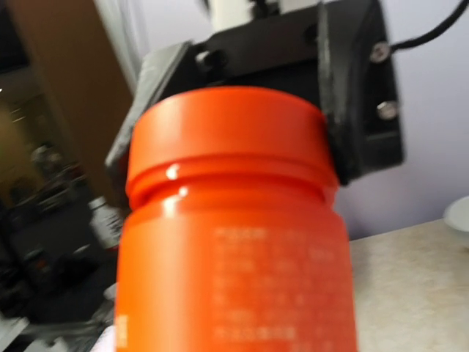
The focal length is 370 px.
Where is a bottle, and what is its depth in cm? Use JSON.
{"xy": [235, 257], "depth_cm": 5.8}
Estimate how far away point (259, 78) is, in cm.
14.5
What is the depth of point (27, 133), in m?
4.845
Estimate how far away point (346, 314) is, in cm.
6.4
